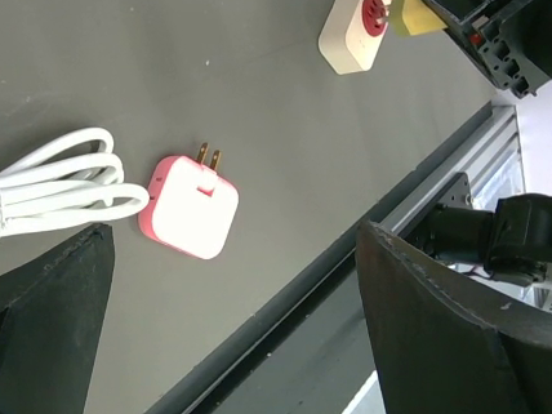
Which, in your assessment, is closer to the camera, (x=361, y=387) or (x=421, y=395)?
(x=421, y=395)

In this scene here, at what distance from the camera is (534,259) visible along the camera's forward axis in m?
0.493

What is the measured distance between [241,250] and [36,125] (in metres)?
0.180

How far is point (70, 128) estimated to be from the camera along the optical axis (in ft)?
0.894

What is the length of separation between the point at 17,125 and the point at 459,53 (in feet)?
1.830

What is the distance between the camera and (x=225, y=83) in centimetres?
35.5

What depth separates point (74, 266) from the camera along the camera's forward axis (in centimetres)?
11.1

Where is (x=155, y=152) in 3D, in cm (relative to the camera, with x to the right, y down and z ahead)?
(-7.8, -3.5, 31.7)

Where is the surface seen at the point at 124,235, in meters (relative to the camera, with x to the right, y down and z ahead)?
(-0.094, 0.018, 0.307)

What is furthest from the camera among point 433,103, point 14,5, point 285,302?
point 433,103

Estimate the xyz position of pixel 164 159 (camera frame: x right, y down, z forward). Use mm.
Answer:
(-72, -31, 318)

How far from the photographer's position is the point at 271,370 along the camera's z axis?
42.2 cm

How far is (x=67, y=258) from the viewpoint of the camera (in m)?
0.108

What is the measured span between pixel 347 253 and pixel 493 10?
26.7 centimetres

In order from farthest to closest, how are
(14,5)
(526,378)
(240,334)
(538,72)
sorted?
(240,334)
(538,72)
(14,5)
(526,378)

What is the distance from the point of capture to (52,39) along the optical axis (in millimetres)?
259

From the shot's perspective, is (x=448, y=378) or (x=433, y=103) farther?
(x=433, y=103)

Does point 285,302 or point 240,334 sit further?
point 285,302

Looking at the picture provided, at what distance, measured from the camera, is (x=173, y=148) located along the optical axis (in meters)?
0.327

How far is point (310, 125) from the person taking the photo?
434 mm

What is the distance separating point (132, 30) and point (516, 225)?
0.408m

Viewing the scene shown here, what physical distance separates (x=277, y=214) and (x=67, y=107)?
19.5cm

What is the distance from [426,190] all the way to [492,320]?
1.790 ft
